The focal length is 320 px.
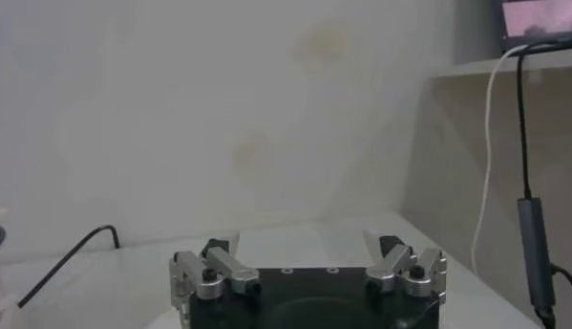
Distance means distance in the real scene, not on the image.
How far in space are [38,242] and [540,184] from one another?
100.0cm

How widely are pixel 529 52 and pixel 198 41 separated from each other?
1.567 feet

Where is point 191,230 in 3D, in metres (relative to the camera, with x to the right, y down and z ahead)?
(-0.176, 0.122, 0.586)

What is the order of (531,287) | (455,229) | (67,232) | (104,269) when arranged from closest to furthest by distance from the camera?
(531,287), (104,269), (67,232), (455,229)

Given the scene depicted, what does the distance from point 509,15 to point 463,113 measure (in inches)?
6.97

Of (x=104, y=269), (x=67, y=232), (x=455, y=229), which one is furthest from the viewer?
(x=455, y=229)

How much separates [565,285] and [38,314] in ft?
3.358

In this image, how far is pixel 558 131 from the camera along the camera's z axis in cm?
64.3

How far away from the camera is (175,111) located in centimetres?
54.6

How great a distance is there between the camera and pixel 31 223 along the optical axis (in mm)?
553

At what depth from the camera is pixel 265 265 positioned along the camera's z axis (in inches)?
18.55

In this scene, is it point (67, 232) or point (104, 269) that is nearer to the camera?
point (104, 269)

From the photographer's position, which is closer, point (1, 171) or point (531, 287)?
point (531, 287)

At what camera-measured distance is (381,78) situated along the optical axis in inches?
22.88

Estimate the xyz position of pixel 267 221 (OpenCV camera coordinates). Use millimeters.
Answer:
(-34, 108, 600)

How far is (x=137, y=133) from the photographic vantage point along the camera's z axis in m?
0.545

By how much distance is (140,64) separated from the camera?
52.6 centimetres

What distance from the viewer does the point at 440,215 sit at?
65.0 cm

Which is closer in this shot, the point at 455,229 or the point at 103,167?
the point at 103,167

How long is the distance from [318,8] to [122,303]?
1.786ft

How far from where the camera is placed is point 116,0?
505mm

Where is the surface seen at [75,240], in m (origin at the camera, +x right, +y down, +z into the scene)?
(-0.379, 0.137, 0.564)

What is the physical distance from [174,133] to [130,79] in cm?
11.2
